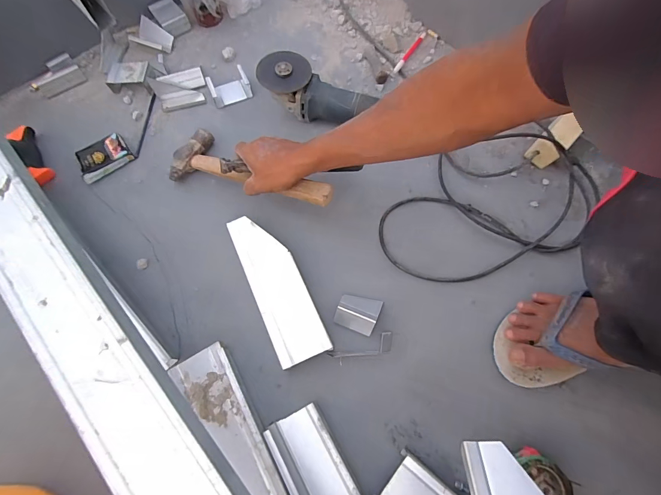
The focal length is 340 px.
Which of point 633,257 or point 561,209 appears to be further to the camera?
point 561,209

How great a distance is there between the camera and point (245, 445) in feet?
1.42

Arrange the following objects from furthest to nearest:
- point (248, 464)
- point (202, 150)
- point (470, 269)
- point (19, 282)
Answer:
point (202, 150) → point (470, 269) → point (248, 464) → point (19, 282)

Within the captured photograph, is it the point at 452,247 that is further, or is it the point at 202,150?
the point at 202,150

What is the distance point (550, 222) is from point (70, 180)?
83.2cm

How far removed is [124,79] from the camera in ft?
2.19

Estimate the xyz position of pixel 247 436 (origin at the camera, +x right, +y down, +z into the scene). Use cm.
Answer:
(-10.6, 24.2, 43.6)

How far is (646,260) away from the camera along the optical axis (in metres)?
0.17

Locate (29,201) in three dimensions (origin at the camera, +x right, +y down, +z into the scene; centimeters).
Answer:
(-34.7, -5.3, 39.2)

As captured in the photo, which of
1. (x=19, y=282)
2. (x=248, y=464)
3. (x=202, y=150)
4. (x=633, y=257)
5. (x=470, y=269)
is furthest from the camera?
(x=202, y=150)

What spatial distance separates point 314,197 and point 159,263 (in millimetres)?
284

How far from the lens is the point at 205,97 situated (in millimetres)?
684

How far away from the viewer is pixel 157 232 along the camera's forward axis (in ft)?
1.91

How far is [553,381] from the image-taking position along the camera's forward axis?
46.9cm

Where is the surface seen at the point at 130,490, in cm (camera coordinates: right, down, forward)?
(-17.3, 21.1, 29.4)

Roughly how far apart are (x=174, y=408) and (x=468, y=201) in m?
0.53

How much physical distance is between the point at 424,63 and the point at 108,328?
29.09 inches

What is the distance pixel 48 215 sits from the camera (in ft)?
1.29

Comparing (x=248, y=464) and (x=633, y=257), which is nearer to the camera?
(x=633, y=257)

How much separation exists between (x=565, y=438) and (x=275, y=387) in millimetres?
399

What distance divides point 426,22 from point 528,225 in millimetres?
503

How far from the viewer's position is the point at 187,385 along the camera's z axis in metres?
0.46

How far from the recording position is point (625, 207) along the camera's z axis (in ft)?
0.59
